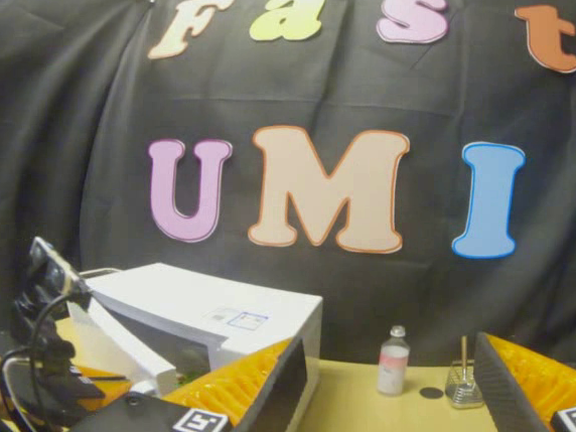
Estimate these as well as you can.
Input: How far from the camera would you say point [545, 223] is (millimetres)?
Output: 598 millimetres
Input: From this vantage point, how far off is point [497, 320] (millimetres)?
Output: 651 millimetres
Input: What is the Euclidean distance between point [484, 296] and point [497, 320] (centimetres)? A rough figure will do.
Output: 9 centimetres
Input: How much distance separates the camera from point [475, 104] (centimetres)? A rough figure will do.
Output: 63 centimetres
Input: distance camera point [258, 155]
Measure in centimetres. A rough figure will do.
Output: 80 centimetres
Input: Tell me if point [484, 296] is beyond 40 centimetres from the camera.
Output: yes
